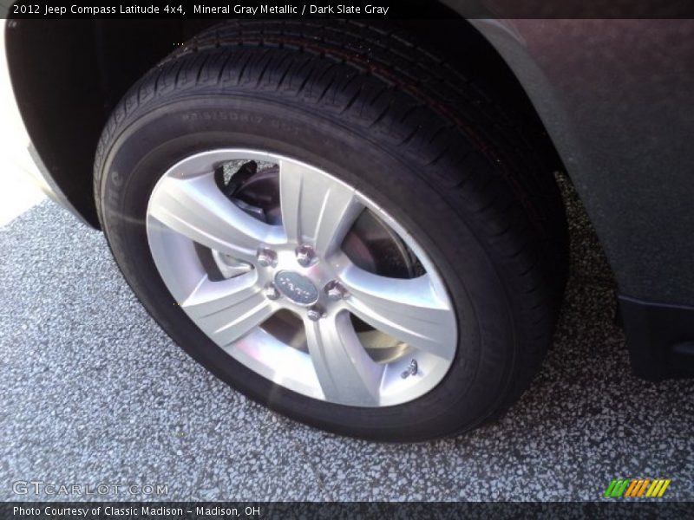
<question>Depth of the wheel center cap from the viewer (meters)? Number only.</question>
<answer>1.38</answer>
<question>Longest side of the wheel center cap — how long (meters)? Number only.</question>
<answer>0.07</answer>
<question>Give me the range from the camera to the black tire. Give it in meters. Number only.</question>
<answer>1.18</answer>
